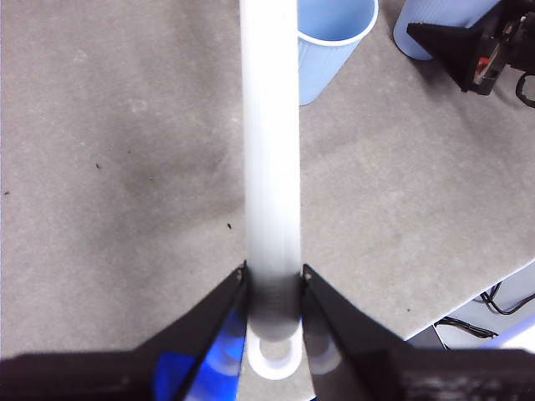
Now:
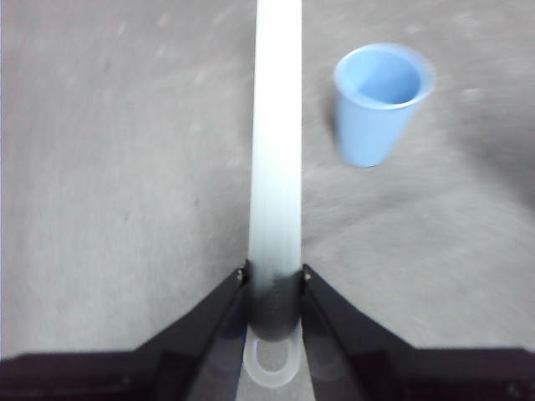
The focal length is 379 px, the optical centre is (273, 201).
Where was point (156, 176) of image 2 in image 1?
[39, 130]
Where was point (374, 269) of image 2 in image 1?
[314, 224]
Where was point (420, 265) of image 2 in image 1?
[359, 214]
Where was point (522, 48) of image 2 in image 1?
out of view
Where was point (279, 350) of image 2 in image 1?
moved
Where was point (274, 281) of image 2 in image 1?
moved
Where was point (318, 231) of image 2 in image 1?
hidden
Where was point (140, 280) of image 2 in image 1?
[44, 269]
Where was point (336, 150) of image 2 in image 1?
hidden
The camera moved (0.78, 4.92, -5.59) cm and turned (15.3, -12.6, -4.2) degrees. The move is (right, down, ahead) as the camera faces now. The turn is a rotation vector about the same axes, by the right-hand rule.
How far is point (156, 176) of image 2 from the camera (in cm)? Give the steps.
Same point in image 1: (39, 130)
Lens distortion: small
Corrected for the turn = (39, 130) rotated by (-15.3, 12.6, 4.2) degrees = (146, 222)
Shift in y = 222 - 176 = 46 px
Pixels from centre = 222 - 201 = 21 px
Depth = (focal length * move down - pixels from centre * move ahead) / shift = (379 * 4.92 - 21 * (-5.59)) / 46 = (1864.68 - (-117.39)) / 46 = 1982.07 / 46 = 43.1 cm
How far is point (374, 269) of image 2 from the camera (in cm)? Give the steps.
Same point in image 1: (314, 224)
Lens distortion: small
Corrected for the turn = (314, 224) rotated by (-15.3, 12.6, 4.2) degrees = (401, 341)
Shift in y = 341 - 269 = 72 px
Pixels from centre = 341 - 201 = 140 px
Depth = (focal length * move down - pixels from centre * move ahead) / shift = (379 * 4.92 - 140 * (-5.59)) / 72 = (1864.68 - (-782.6)) / 72 = 2647.28 / 72 = 36.8 cm
